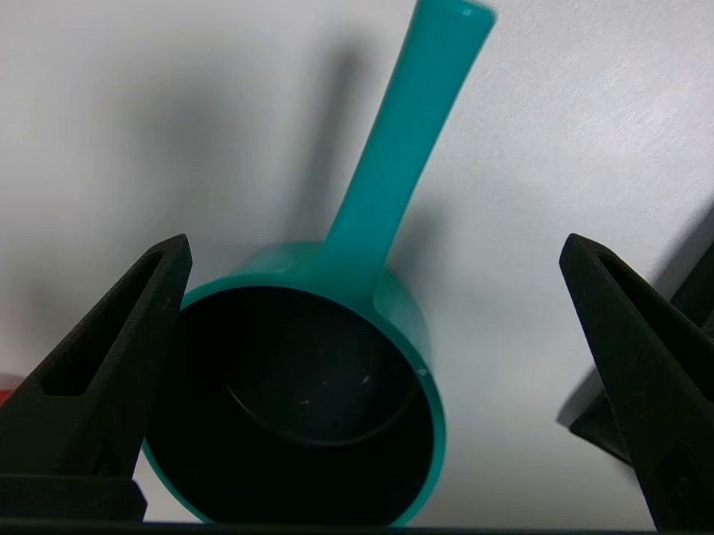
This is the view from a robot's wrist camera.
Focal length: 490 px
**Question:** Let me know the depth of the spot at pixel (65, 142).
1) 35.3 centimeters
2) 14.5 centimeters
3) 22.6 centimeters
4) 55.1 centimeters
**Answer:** 3)

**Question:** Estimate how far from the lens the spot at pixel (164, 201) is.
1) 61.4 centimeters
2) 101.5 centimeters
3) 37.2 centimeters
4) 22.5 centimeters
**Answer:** 4)

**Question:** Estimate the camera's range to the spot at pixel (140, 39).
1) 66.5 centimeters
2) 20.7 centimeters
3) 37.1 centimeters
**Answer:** 2)

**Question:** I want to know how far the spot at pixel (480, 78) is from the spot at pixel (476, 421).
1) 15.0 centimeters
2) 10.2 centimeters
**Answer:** 1)

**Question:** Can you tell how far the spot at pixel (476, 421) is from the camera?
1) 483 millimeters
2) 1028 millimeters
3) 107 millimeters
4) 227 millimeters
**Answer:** 4)

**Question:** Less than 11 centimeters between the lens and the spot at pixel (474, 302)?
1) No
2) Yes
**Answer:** 1)

